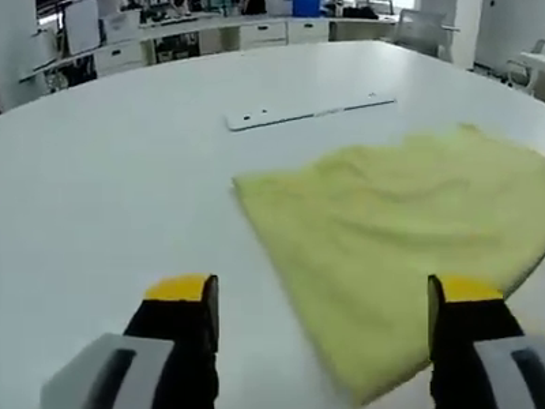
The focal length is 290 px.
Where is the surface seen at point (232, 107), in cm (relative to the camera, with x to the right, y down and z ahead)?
(-7.1, -16.2, 46.6)

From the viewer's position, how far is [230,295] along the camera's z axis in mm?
194

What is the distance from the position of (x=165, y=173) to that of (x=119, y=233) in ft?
0.33

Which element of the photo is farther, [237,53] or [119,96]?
[237,53]

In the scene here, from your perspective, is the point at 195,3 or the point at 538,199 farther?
the point at 195,3

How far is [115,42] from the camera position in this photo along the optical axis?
1664mm

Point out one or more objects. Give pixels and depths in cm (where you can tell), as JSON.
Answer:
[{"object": "garment", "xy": [402, 232], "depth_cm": 21.0}, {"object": "thin white strip", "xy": [311, 111], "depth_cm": 43.0}, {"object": "large white round tabletop", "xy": [34, 218]}]

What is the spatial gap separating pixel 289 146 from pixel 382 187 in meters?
0.14

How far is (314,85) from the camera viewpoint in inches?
20.82

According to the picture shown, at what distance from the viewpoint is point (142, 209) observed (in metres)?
0.27

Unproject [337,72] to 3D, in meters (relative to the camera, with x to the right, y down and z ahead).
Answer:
(0.143, -0.298, 0.595)

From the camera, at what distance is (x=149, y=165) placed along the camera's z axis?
1.113 ft

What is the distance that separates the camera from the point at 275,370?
0.489 feet

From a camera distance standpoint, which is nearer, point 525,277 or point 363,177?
point 525,277

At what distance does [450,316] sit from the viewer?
0.245 feet

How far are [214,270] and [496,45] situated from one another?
5.18 m

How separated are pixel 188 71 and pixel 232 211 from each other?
0.58 meters

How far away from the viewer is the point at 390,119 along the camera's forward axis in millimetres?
399
